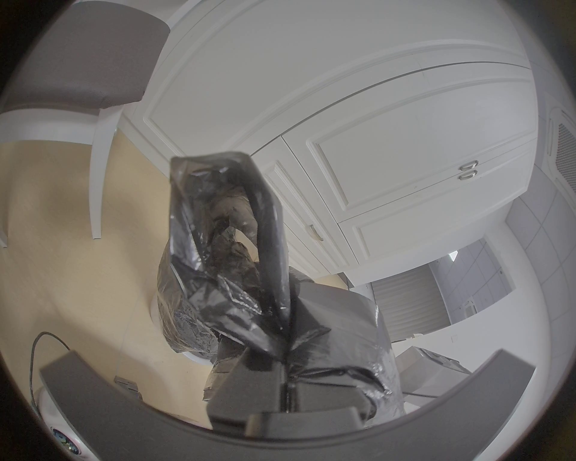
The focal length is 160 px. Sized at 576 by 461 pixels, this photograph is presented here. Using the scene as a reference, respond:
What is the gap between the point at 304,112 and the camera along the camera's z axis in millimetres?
339

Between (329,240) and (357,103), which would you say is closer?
(357,103)

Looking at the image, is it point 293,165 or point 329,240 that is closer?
point 293,165

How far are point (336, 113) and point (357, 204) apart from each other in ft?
1.06

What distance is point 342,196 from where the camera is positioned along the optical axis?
523 mm

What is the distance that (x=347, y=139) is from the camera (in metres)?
0.38

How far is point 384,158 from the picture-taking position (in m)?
0.41

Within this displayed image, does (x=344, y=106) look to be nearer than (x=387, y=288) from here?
Yes

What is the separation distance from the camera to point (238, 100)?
12.52 inches

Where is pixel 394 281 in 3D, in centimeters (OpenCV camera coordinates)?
(423.7, 197.5, 522.7)

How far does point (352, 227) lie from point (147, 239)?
757mm

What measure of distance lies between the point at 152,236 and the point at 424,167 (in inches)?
36.56

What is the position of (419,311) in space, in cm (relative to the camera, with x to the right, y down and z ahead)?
(489.6, 295.3, 421.6)

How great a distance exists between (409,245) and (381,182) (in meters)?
0.47

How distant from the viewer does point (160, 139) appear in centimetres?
37.9

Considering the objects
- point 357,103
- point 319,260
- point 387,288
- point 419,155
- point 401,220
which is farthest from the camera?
point 387,288

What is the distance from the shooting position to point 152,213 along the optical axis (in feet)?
1.38

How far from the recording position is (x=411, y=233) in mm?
630

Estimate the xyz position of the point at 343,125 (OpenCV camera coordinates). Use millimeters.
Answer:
(152, -282, 352)

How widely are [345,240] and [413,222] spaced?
33.0cm

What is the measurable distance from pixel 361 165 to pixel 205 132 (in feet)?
1.57

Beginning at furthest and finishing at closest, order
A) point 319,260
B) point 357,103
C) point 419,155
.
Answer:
1. point 319,260
2. point 419,155
3. point 357,103

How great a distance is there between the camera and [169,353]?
11.98 inches
